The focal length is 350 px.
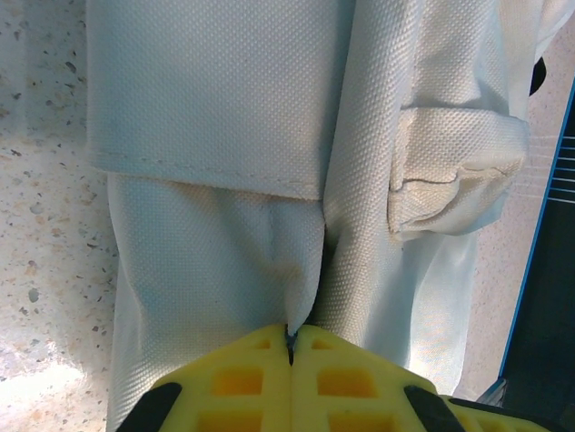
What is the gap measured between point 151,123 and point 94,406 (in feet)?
0.474

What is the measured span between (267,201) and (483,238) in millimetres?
436

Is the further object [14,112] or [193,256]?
[14,112]

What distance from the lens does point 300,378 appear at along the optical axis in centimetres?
6.5

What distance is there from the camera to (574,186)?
621mm

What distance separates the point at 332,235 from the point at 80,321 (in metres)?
0.121

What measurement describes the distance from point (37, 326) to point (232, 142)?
0.117m

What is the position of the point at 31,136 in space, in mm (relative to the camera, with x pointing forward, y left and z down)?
(123, 90, -28)

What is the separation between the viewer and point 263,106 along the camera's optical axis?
0.275 ft

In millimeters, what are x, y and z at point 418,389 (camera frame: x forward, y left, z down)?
(61, -23, 30)

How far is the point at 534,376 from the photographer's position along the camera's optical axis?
2.201ft

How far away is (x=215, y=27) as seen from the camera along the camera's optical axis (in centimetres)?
7.8

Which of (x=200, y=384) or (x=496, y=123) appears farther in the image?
(x=496, y=123)

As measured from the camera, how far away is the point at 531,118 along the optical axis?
47.5cm

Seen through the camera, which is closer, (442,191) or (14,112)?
(442,191)

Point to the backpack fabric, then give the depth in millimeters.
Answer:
(305, 272), 84 millimeters

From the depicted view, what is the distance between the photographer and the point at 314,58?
3.30 inches

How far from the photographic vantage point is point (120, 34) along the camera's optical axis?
0.076m
